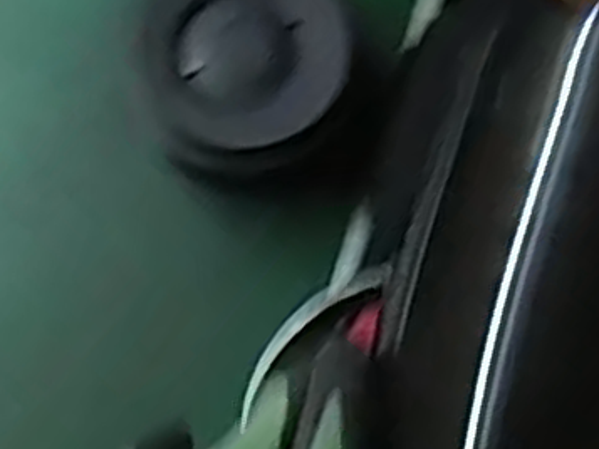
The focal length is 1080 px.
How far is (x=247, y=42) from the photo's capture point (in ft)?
1.810

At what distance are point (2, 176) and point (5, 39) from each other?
0.078 m

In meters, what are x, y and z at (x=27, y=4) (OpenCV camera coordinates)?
(-0.154, -0.125, 0.611)

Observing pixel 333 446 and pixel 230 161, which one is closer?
pixel 333 446

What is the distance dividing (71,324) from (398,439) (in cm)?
32.1

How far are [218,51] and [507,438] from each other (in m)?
0.292

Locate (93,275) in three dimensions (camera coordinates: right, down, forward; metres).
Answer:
(-0.117, 0.029, 0.609)

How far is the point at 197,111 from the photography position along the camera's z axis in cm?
54.3

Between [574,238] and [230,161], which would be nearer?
[574,238]

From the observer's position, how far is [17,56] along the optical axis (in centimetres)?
60.7

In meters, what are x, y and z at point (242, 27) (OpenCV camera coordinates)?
(-0.029, -0.100, 0.553)

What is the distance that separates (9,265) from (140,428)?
11.6 cm

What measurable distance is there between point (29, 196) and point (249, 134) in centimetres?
14.1

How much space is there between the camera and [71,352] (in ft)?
1.953

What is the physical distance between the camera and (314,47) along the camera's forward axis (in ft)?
1.830

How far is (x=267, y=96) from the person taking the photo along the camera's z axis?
1.803 ft

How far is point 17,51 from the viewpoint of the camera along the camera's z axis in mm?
607

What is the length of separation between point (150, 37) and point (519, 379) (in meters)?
0.292

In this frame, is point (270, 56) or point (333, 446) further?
point (270, 56)

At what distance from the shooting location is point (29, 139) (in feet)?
1.984

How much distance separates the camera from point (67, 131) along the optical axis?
0.612 m
